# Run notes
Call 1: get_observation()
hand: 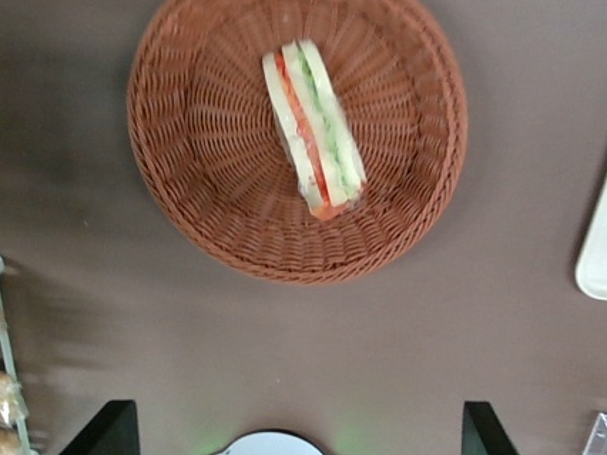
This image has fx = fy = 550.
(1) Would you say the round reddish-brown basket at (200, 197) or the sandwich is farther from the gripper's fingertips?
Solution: The round reddish-brown basket.
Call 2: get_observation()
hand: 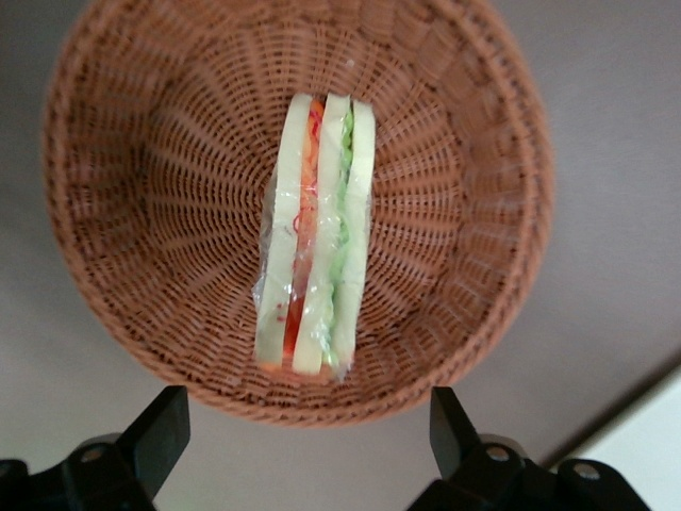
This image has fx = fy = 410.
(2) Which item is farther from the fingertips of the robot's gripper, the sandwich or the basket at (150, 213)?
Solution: The basket.
